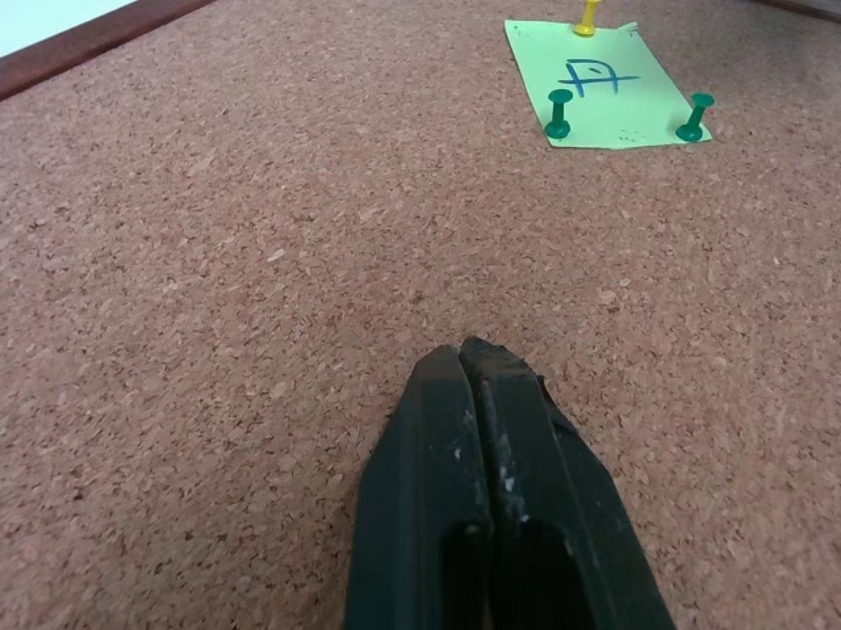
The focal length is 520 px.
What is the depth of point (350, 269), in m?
0.120
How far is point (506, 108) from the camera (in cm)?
16.3
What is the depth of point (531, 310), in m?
0.116
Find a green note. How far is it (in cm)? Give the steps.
Position in the image: (626, 105)
Opposite edges: (525, 83), (677, 89)
Apparent size = √((677 − 525)² + (89 − 83)²) = 152 px
Actual size ≈ 5.3 cm
Depth = focal length × actual size / apparent size = 520 × 5.3 / 152 = 18.1 cm
